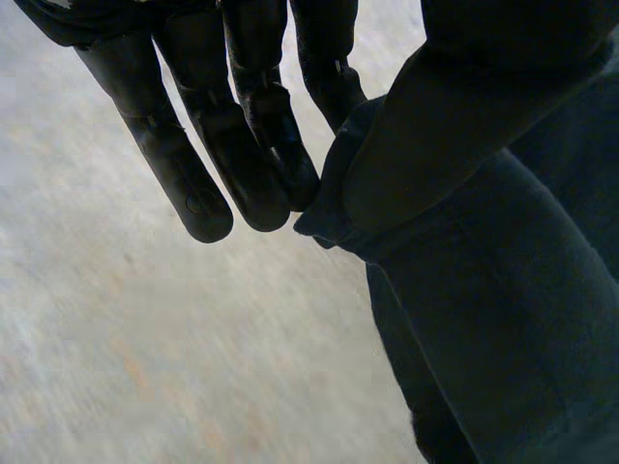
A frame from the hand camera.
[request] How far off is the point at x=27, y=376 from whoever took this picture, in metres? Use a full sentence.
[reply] Relative to the camera, the point at x=27, y=376 sits at a depth of 0.555 m.
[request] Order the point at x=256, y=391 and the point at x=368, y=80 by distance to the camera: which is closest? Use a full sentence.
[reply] Looking at the point at x=256, y=391 and the point at x=368, y=80, what sits nearer the lens is the point at x=256, y=391.
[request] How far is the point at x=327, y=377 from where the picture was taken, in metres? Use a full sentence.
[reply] The point at x=327, y=377 has a depth from the camera of 0.556 m.
